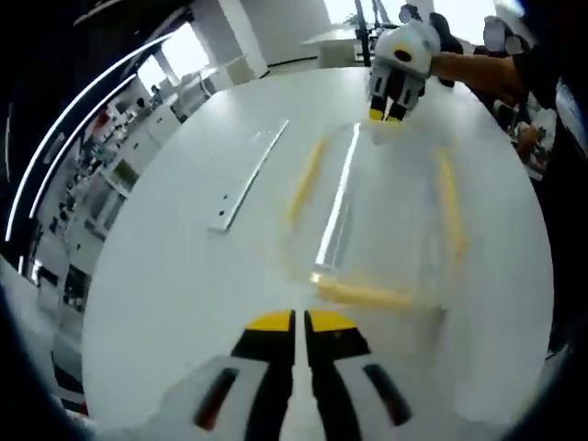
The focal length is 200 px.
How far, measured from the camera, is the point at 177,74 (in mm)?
3361

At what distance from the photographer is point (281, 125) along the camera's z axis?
1.339ft

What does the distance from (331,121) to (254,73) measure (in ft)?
12.52

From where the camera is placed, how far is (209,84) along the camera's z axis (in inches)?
79.38

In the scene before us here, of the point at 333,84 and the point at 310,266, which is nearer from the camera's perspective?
the point at 310,266

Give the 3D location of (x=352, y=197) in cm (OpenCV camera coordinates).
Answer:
(7.5, -3.1, 25.8)

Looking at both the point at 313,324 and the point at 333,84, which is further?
the point at 333,84

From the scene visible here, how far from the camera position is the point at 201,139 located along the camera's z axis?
0.52m

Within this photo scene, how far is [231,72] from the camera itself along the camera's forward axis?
2.70 meters

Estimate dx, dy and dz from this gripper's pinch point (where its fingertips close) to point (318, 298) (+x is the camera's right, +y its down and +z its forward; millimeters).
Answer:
(26, 37, 79)

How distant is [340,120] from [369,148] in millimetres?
112

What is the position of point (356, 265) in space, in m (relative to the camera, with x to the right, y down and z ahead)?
(0.068, 0.052, 0.210)

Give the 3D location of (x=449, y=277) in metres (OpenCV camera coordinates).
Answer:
(0.175, 0.066, 0.164)

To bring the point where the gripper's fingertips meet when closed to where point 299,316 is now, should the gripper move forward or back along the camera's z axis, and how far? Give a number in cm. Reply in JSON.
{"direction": "forward", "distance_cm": 7.4}

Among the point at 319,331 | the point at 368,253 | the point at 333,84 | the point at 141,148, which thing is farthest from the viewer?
the point at 141,148

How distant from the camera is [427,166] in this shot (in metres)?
0.25

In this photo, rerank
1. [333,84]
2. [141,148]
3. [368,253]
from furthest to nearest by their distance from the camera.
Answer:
[141,148]
[333,84]
[368,253]

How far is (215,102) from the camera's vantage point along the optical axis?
28.81 inches

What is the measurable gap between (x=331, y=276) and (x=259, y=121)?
0.42 metres

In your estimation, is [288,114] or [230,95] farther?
[230,95]

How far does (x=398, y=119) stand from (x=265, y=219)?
0.782ft

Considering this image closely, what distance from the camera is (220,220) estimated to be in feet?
0.99

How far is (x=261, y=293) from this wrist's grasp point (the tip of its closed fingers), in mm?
116

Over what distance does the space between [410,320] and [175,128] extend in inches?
98.96

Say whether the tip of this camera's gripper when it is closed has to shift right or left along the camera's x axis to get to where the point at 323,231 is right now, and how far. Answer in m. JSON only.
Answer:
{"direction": "right", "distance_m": 0.036}

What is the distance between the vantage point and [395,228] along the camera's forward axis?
0.712 feet

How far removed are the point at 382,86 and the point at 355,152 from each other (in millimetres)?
123
